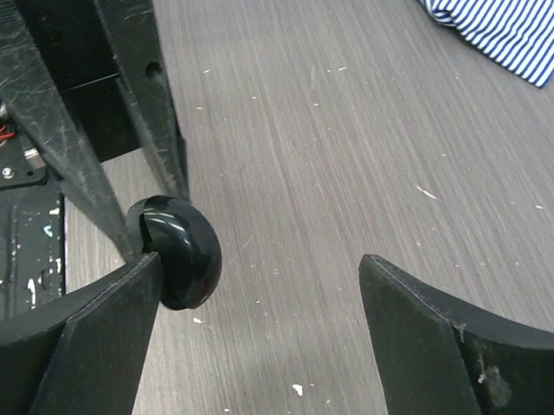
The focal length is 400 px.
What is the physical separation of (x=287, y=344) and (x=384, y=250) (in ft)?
0.44

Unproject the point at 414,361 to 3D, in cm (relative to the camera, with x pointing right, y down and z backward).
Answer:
(3.4, 3.8, -9.6)

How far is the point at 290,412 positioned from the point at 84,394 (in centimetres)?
27.8

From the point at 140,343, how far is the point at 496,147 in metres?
0.46

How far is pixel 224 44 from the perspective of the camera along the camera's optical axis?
1.621ft

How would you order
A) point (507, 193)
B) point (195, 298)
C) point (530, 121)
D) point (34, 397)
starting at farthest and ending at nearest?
1. point (530, 121)
2. point (507, 193)
3. point (195, 298)
4. point (34, 397)

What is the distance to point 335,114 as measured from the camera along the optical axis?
1.510ft

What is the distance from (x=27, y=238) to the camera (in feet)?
1.21

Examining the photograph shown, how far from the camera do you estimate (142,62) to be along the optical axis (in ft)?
0.52

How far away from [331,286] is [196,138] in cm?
21.4

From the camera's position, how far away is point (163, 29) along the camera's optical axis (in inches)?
19.60

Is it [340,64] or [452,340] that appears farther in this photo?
[340,64]

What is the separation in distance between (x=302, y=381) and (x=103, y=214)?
24.9 centimetres

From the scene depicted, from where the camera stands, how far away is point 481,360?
0.07 metres

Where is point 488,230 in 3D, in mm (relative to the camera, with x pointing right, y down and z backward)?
(219, 23, -412)

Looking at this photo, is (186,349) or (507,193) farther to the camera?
(507,193)

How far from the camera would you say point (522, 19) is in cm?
52.2

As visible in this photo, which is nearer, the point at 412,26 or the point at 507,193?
the point at 507,193

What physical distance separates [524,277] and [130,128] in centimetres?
38.8

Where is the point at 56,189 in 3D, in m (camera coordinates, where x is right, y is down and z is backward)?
(-0.224, -0.018, -0.393)

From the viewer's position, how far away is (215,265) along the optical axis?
15.6 cm

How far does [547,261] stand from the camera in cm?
40.1

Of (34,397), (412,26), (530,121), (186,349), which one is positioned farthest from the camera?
(412,26)
